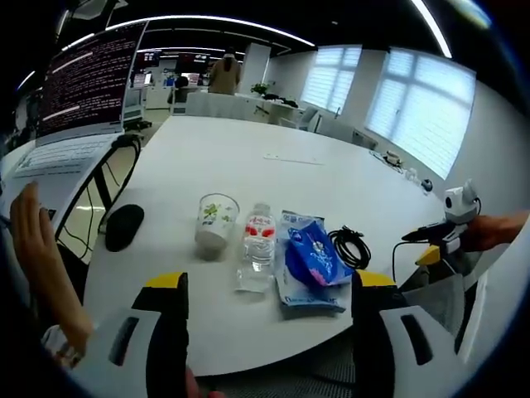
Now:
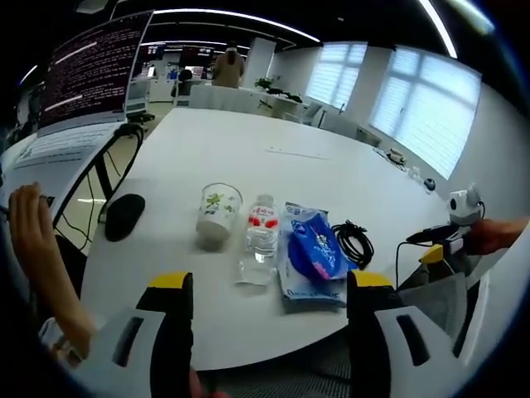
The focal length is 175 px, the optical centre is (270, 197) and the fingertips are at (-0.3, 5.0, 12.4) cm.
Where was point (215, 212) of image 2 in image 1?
[212, 222]
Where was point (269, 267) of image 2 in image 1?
[267, 274]
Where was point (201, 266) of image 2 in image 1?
[200, 275]
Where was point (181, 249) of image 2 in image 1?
[180, 258]
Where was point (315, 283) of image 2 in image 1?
[313, 289]
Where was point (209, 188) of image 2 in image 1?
[206, 199]
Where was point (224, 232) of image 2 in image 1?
[222, 242]
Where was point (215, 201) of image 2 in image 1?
[213, 212]
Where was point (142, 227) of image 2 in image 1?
[142, 237]
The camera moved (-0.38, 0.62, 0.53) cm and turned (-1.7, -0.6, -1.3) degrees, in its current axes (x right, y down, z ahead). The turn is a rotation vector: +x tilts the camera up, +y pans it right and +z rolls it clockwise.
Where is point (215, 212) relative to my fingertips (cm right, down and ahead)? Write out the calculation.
Same point in image 1: (212, 222)
Lens distortion: small
Corrected for the turn = (212, 222) rotated by (1.7, 0.6, 1.3) degrees = (214, 215)
Shift in y = 215 − 212 = 3 px, too small to triangulate
Depth ≈ 24.2 cm
Right of the camera ≈ -7.9 cm
Down from the camera ≈ 2.1 cm
Offset = (right, down, depth) − fingertips = (-7.9, 2.1, 24.2) − (-0.3, 5.0, 12.4) = (-7.6, -2.9, 11.8) cm
Between the fingers? no
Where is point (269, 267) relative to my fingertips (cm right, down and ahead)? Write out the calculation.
Same point in image 1: (267, 274)
Lens distortion: small
Corrected for the turn = (267, 274) rotated by (1.7, 0.6, 1.3) degrees = (267, 268)
Shift in x = 267 − 269 = -2 px, too small to triangulate
Depth ≈ 23.7 cm
Right of the camera ≈ -0.1 cm
Down from the camera ≈ 10.0 cm
Offset = (right, down, depth) − fingertips = (-0.1, 10.0, 23.7) − (-0.3, 5.0, 12.4) = (0.2, 5.0, 11.3) cm
Between the fingers? no
